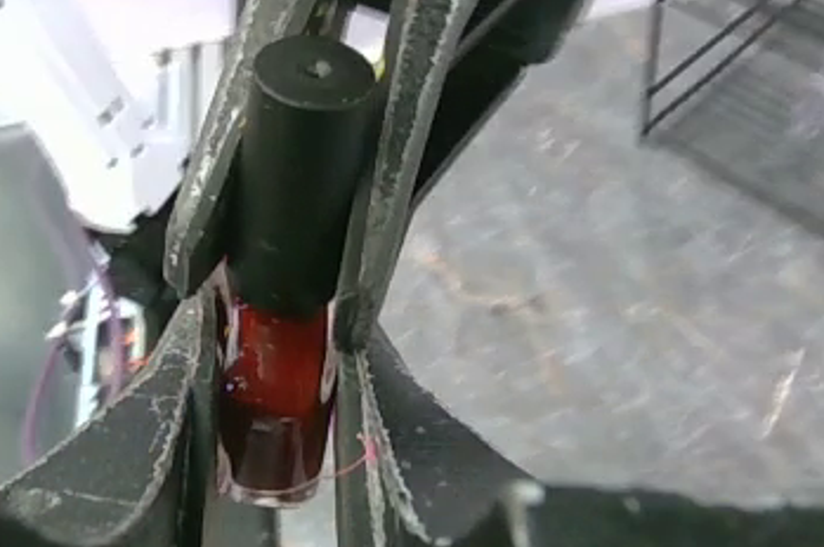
Depth of the small dark red polish bottle seen at (308, 130) from the viewer? Roughly is fine.
Relative to the camera, the small dark red polish bottle seen at (308, 130) sits at a depth of 0.10 metres.
Please check if the small dark red polish bottle seen at (308, 130)'s width goes beyond 0.027 metres. Reply YES or NO.
NO.
